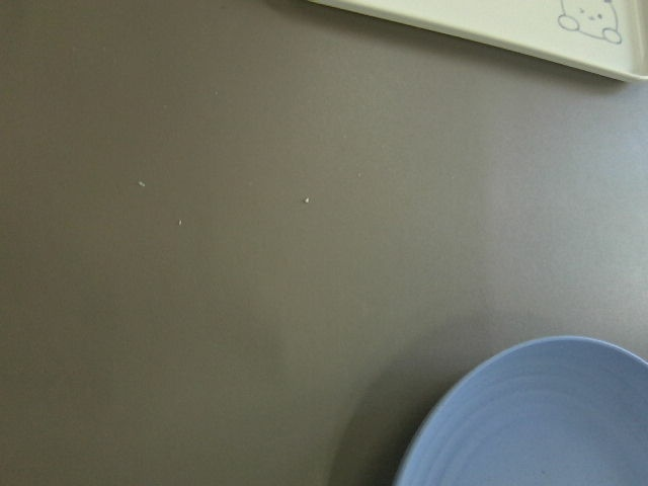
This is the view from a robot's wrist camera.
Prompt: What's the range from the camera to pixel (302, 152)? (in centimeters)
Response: Approx. 25.9 cm.

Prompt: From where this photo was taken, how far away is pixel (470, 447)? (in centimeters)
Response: Approx. 24.5 cm.

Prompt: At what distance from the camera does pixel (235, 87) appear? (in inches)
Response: Approx. 10.0 in.

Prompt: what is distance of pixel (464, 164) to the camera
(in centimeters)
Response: Approx. 29.0 cm.

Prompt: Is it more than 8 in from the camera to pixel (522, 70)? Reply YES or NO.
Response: YES.

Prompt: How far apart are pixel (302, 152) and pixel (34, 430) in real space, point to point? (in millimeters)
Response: Approx. 180 mm.

